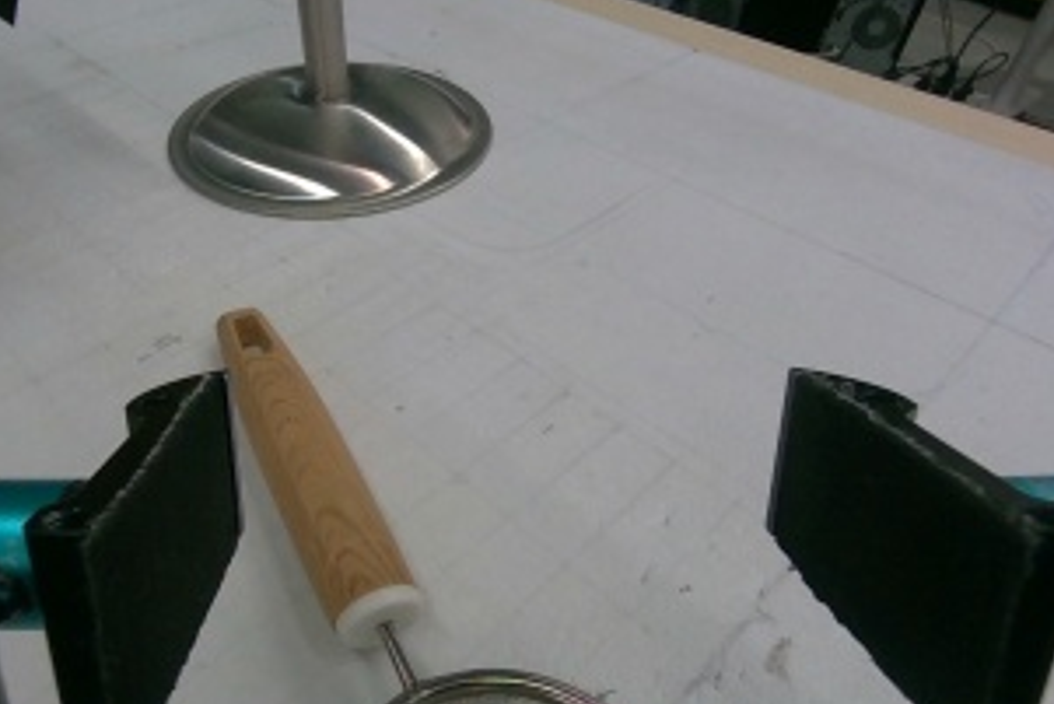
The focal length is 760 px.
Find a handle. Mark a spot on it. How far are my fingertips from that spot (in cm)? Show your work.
Where the fingertips would meet: pixel (485, 446), depth ≈ 11.2 cm
Handle: pixel (369, 593), depth ≈ 16.3 cm
Forward = object depth − fingertip depth = 16.3 − 11.2 = 5.1 cm
Right of the fingertips ≈ -2.1 cm
Down from the fingertips ≈ 3.5 cm
Distance = √(forward² + right² + down²) = √(5.1² + (-2.1)² + 3.5²) = 6.5 cm
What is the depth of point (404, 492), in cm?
20.8
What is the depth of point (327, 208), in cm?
30.2
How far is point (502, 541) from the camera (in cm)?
19.6
